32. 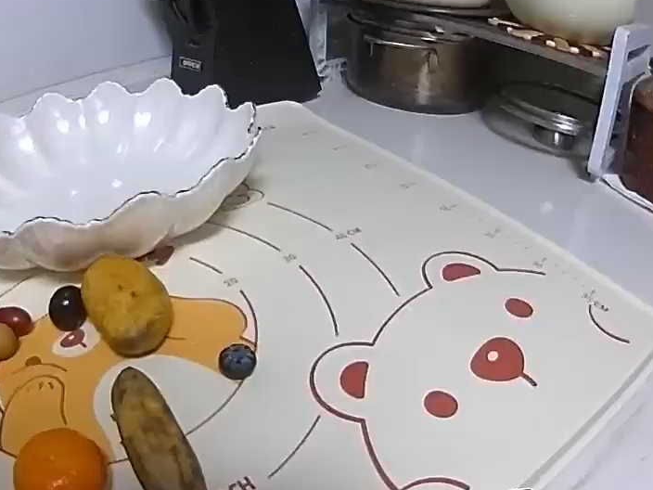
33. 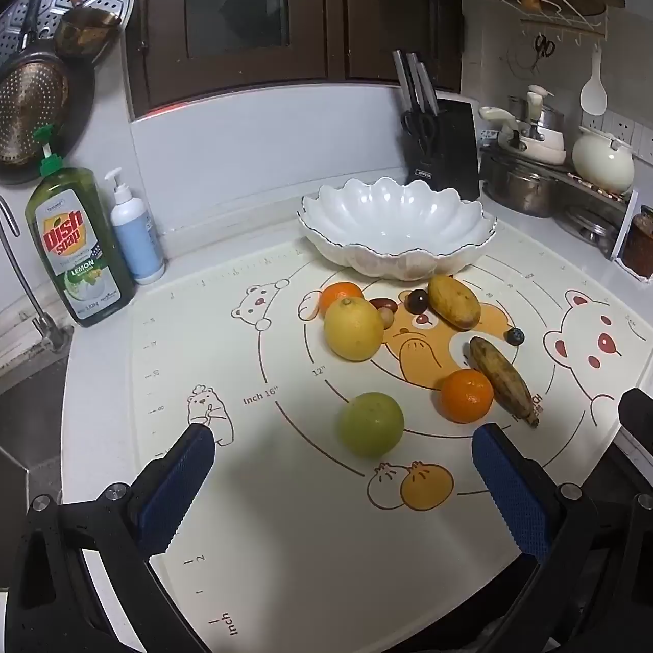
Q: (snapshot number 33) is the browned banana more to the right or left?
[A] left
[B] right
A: B
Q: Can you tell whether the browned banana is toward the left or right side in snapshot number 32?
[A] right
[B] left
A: B
